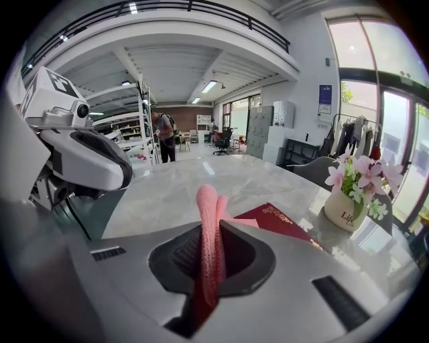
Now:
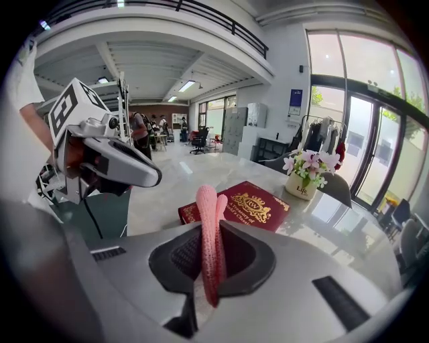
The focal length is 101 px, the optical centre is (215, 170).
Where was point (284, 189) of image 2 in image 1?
[322, 212]
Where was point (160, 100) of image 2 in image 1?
[185, 102]
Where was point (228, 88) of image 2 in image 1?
[252, 86]
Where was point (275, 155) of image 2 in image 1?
[304, 158]
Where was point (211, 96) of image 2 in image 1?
[235, 96]
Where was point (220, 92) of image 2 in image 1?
[243, 91]
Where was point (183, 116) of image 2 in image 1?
[207, 117]
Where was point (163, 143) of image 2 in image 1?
[187, 143]
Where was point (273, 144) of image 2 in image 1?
[302, 146]
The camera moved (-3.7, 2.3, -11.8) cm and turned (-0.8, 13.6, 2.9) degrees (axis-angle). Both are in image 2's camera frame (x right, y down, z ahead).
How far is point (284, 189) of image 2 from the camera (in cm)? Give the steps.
Same point in image 1: (322, 212)
Lens distortion: too large to triangulate
Depth by eye ≈ 36.8 cm
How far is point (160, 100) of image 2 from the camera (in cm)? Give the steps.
Same point in image 1: (185, 102)
Lens distortion: too large to triangulate
Depth by eye ≈ 457.2 cm
